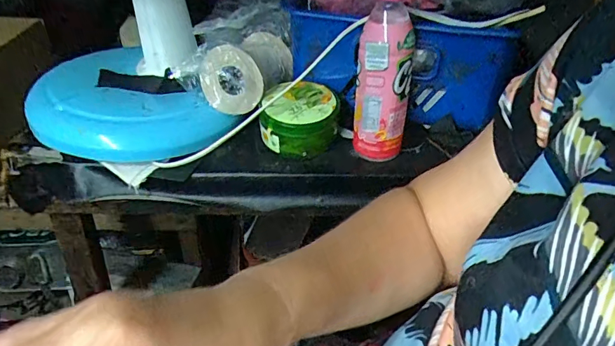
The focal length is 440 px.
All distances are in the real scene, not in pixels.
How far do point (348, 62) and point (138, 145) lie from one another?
0.29 meters

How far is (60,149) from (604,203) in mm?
555

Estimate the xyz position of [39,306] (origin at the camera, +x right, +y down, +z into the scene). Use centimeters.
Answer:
(-68.0, 33.9, 112.1)

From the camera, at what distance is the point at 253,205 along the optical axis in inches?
21.91

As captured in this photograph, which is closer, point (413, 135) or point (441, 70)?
point (441, 70)

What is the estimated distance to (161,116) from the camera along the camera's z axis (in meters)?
0.55

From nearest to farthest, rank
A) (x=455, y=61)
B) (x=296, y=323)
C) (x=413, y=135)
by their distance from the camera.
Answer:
(x=296, y=323)
(x=455, y=61)
(x=413, y=135)

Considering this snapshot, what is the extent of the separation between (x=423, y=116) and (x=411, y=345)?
0.38 meters

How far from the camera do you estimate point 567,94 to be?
225mm

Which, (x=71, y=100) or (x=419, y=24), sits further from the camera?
(x=71, y=100)

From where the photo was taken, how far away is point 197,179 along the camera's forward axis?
55.0 cm

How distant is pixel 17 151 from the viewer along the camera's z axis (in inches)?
21.89

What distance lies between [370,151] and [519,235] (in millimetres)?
321

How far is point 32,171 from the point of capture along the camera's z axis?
560 millimetres

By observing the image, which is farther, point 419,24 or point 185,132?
point 185,132

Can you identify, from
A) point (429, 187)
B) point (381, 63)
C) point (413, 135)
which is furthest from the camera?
point (413, 135)

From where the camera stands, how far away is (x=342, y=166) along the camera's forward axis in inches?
22.33

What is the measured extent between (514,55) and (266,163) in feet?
1.10

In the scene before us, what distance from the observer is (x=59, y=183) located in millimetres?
558

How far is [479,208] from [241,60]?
0.36 meters

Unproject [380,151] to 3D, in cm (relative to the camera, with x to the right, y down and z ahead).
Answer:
(9.2, -2.7, 55.3)

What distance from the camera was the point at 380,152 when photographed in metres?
0.56

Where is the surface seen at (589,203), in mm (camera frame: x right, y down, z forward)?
(123, 13, 193)
